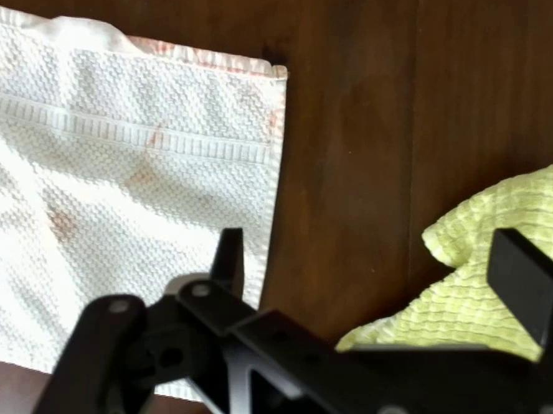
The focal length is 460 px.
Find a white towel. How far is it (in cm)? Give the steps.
Pixel: (86, 171)
Endpoints: (29, 368), (96, 20)
Apparent size = sqrt((96 - 29)**2 + (368 - 20)**2) = 354 px
Physical size ~ 28.2 cm
Distance = focal length * physical size / apparent size = 460 * 28.2 / 354 = 36.6 cm
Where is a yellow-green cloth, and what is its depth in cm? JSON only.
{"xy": [469, 305], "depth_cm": 28.2}
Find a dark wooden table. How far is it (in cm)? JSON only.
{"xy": [341, 128], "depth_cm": 32.6}
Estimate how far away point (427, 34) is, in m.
0.31
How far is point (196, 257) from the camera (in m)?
0.35
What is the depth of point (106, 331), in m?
0.10
